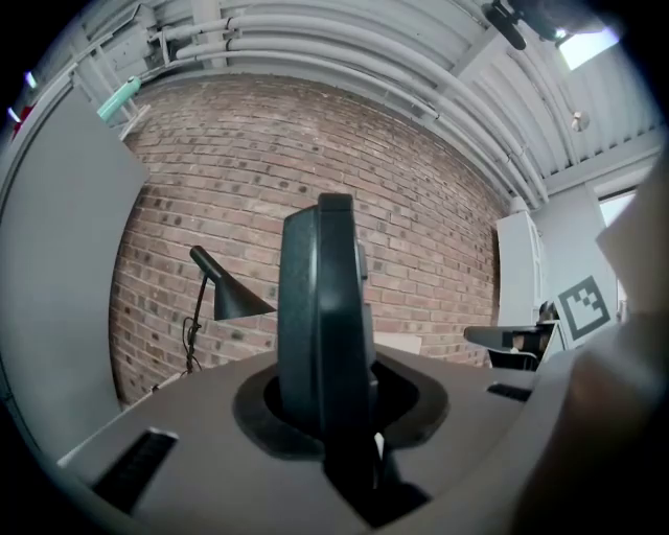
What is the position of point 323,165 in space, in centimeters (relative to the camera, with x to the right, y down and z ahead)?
(-5.0, -44.8, 62.9)

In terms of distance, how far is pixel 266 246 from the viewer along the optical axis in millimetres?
532

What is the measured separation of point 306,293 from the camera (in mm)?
65

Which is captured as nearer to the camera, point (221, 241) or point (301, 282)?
point (301, 282)

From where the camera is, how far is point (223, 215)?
501mm

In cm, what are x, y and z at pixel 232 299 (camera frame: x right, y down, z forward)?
(-21.9, 7.0, 30.2)

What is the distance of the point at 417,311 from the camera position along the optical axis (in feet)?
2.187

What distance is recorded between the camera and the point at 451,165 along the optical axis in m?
0.915

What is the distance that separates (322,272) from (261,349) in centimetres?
56.3

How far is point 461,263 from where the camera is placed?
2.598 ft

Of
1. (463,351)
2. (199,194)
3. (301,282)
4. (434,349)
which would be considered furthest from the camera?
(463,351)

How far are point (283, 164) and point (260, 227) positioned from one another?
0.297 meters

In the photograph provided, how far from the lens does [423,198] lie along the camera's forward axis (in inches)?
30.12

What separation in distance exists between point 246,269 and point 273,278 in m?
0.101

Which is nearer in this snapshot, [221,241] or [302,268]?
[302,268]

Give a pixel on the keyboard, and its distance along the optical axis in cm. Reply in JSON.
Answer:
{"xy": [322, 334], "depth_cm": 5.9}

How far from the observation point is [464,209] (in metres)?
0.874

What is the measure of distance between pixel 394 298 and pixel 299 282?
0.647m
